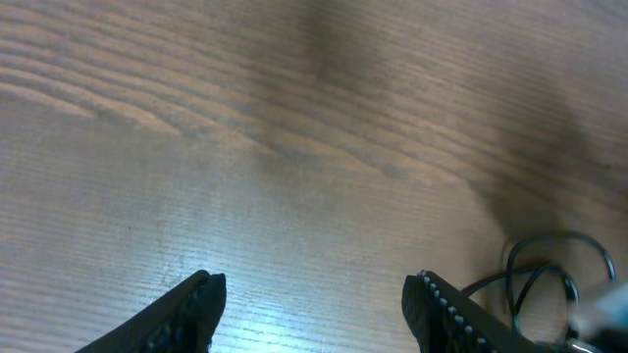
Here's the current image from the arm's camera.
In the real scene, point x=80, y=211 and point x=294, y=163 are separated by 0.158m, point to point.
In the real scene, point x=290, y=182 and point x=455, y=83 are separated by 0.168m, point to point.
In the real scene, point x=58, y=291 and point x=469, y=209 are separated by 0.325m, point to point.
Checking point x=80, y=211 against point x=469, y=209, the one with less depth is point x=80, y=211.
